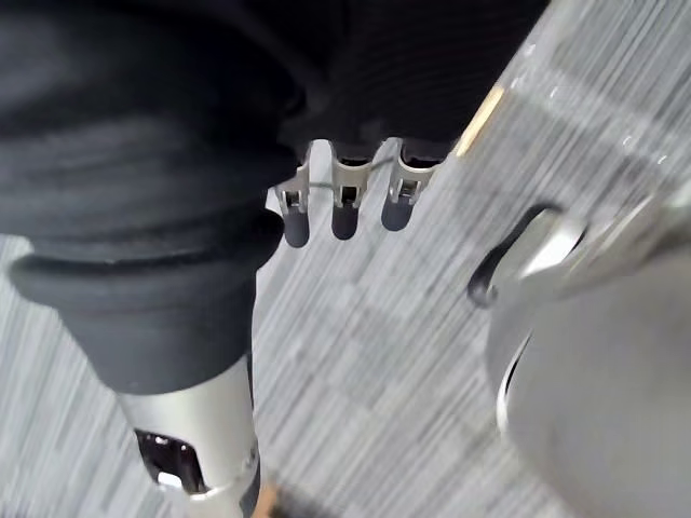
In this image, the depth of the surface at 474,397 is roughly 22.4 inches.
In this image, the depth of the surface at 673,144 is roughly 18.2 inches.
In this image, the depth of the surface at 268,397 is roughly 26.2 inches.
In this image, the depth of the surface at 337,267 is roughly 24.1 inches.
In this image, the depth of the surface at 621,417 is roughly 6.7 inches.
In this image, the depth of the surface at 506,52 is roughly 2.4 inches.
